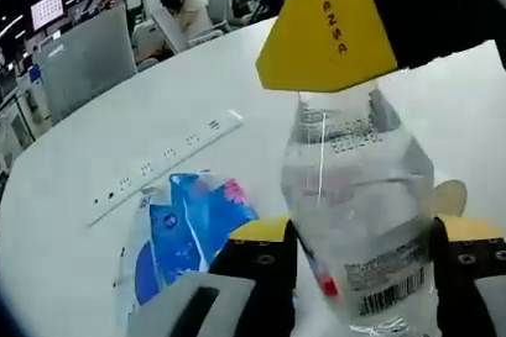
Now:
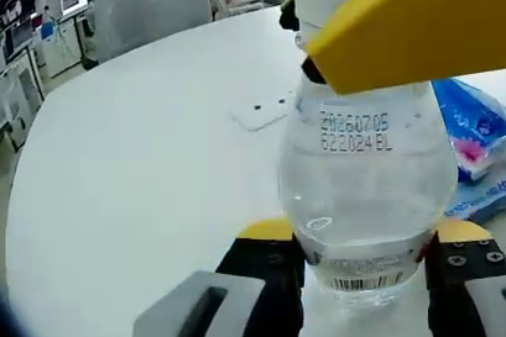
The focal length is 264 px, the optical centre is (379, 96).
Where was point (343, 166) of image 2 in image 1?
moved
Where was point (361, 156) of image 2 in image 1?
moved
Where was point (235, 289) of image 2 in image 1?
on the gripper
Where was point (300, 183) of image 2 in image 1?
moved
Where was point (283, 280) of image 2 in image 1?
on the gripper
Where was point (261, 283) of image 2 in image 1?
on the gripper
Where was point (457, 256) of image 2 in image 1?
on the gripper
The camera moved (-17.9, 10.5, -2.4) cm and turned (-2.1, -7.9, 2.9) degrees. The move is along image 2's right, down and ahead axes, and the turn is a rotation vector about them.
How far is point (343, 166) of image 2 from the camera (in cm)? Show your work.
In image 1: it moved, so can't triangulate
Depth by eye: about 6.9 cm
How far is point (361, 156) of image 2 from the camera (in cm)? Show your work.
In image 1: it moved, so can't triangulate
Depth by eye: about 6.9 cm
